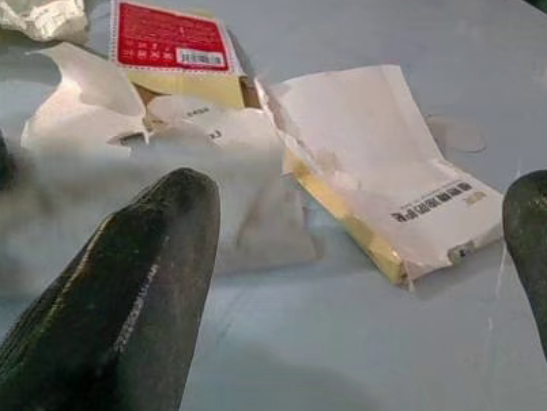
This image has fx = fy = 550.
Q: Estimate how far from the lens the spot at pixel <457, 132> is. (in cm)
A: 40.3 centimetres
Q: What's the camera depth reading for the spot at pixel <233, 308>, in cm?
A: 24.1 centimetres
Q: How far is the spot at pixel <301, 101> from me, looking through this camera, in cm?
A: 34.4 centimetres
